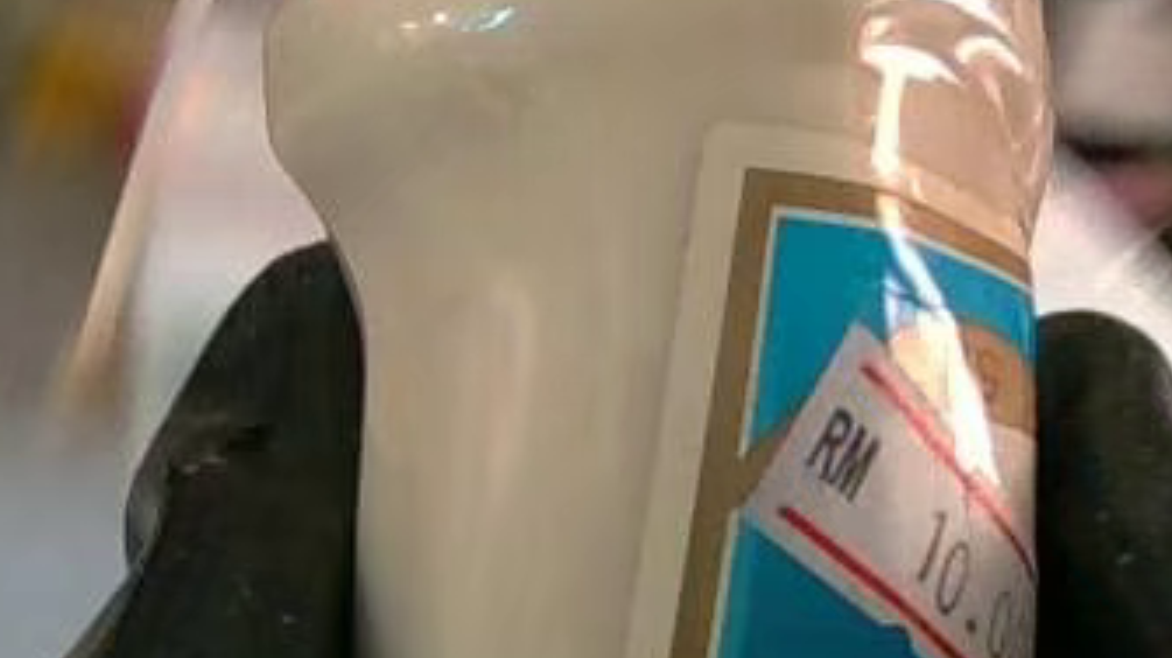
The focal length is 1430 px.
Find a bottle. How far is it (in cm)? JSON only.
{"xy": [659, 124], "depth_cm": 6.7}
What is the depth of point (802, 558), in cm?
6.3
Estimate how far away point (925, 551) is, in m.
0.065
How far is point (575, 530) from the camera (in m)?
0.063
